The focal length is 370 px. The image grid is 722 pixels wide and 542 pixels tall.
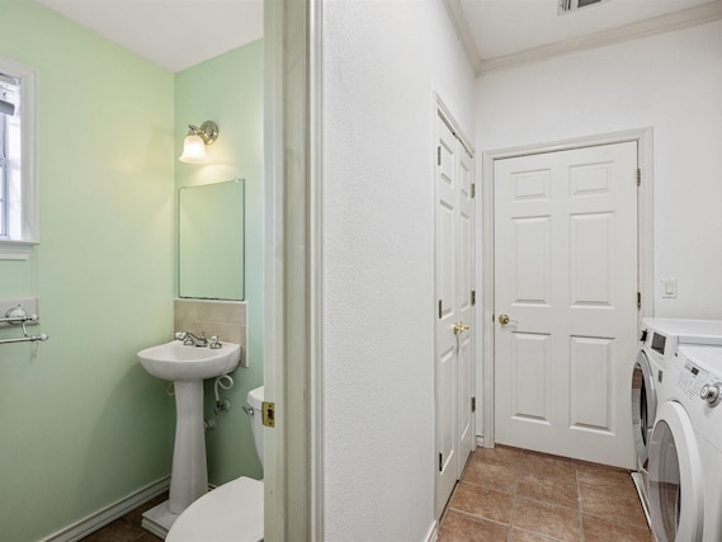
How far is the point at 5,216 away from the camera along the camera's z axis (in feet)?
5.51

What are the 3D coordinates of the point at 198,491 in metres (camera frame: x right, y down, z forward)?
(-0.90, 1.21, 2.02)

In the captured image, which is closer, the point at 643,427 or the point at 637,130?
the point at 643,427

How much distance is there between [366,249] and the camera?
111cm

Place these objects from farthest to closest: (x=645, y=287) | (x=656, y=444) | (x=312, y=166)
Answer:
(x=645, y=287), (x=656, y=444), (x=312, y=166)

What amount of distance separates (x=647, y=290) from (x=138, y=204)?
3.06 meters

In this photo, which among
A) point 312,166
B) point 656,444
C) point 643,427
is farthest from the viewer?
point 643,427

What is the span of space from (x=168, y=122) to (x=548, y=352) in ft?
9.52

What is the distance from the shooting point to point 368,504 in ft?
3.66

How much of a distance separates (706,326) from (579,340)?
651 mm

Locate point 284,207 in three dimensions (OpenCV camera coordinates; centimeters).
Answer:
(-17, -14, 84)

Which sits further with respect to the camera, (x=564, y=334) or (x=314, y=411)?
(x=564, y=334)

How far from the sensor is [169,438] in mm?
2317

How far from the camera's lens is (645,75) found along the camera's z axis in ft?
7.59

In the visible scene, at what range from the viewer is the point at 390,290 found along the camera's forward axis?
126cm

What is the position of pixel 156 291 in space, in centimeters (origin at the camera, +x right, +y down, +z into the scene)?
(-129, 13, 229)

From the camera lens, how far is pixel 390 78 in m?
1.27

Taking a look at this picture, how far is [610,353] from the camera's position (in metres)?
2.40

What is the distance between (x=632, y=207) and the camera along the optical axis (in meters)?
2.34

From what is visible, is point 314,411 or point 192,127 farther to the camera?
point 192,127

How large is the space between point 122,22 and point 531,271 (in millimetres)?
2792

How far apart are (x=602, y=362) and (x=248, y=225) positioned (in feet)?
7.68

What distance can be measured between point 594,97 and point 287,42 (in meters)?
2.34
